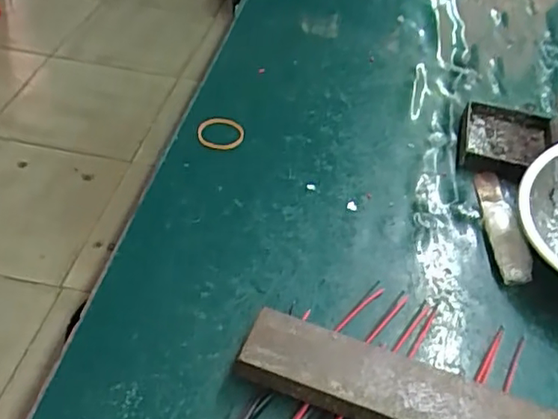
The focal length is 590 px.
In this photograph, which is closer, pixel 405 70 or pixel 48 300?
pixel 405 70

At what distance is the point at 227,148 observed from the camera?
41.5cm

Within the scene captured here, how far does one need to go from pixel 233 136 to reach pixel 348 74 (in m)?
0.126

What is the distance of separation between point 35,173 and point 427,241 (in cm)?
110.2

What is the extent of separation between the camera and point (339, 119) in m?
0.450

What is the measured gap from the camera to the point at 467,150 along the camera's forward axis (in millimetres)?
419

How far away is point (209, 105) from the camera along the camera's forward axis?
43.6 cm

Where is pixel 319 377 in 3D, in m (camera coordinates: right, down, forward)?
(0.019, 0.078, 0.276)

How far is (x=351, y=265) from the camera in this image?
351 mm

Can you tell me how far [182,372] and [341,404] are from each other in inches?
3.17

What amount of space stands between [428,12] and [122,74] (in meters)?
1.040

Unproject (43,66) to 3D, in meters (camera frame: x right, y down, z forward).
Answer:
(-0.601, -0.366, 1.510)

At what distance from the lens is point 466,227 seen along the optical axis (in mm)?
382

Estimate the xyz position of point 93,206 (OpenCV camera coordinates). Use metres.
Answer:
(-0.388, -0.007, 1.234)

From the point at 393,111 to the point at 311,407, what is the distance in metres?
0.263

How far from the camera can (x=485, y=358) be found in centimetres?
31.4

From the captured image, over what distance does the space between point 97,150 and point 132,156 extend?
0.299 ft

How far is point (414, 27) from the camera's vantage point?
0.557 m

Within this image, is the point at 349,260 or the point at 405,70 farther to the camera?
the point at 405,70

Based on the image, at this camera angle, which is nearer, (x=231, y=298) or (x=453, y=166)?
(x=231, y=298)

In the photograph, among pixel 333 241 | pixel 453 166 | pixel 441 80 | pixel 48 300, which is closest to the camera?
pixel 333 241

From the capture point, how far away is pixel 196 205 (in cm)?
37.5

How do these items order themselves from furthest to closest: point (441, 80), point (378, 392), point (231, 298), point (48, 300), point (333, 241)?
point (48, 300) → point (441, 80) → point (333, 241) → point (231, 298) → point (378, 392)
